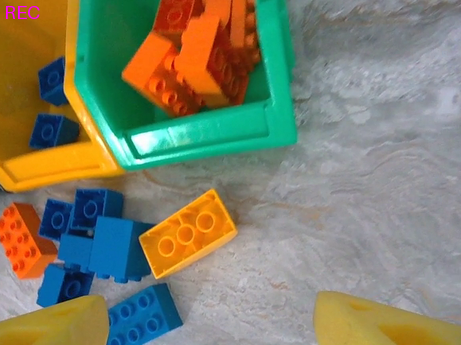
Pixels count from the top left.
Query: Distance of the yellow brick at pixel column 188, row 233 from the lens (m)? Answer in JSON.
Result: {"estimate_m": 0.207}
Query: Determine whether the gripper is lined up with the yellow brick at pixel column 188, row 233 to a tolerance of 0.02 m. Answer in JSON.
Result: {"estimate": false}
